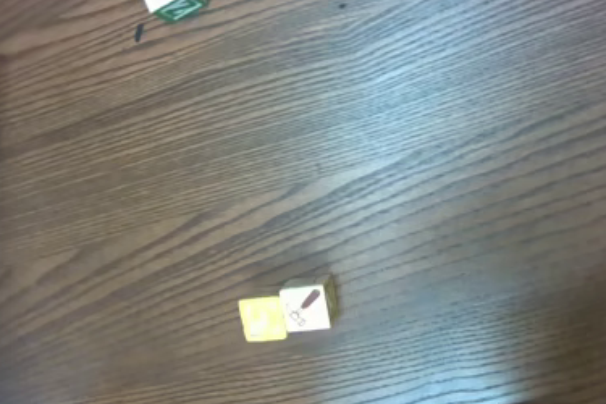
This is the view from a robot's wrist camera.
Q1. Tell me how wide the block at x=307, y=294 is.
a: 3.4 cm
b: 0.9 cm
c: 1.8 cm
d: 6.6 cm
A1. a

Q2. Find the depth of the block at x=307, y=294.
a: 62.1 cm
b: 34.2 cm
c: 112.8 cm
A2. b

